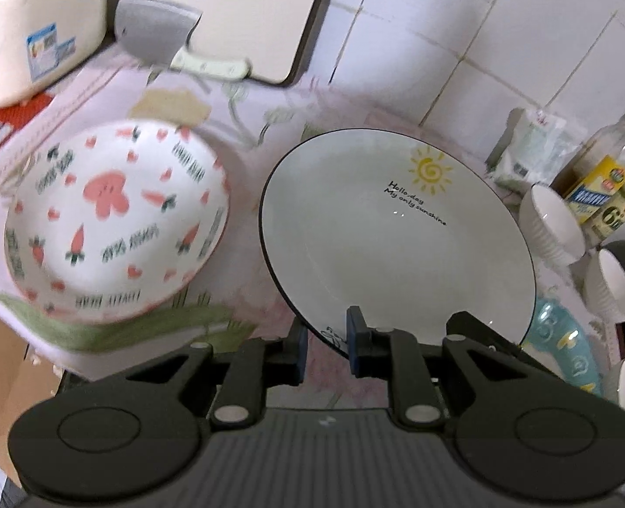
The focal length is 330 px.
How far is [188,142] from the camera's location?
26.7cm

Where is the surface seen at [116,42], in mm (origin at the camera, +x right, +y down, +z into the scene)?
(-319, -333, 369)

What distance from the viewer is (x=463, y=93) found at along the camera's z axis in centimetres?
37.9

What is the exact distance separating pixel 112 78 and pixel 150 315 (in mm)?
339

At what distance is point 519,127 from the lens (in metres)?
0.361

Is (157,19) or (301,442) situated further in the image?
(157,19)

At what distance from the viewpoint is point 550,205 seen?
368mm

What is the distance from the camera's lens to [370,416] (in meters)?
0.061

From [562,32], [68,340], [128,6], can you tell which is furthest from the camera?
[128,6]

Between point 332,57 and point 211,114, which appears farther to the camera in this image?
point 332,57

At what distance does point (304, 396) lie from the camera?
23.8 cm

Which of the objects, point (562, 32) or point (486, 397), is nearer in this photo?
point (486, 397)

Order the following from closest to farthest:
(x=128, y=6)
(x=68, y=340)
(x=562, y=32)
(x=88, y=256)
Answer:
1. (x=68, y=340)
2. (x=88, y=256)
3. (x=562, y=32)
4. (x=128, y=6)

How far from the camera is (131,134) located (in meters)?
0.263

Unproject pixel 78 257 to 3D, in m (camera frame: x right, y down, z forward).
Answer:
(-0.184, 0.004, 0.208)

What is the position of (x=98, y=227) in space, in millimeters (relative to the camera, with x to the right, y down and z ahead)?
(-176, -20, 226)

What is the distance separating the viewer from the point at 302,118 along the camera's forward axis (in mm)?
375

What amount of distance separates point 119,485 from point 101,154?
30.4cm

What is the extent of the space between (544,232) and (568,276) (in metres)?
0.150

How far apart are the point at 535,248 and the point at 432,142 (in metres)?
0.204

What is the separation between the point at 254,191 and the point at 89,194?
0.522 feet

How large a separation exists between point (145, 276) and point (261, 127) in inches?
8.65

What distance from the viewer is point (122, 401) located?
60mm
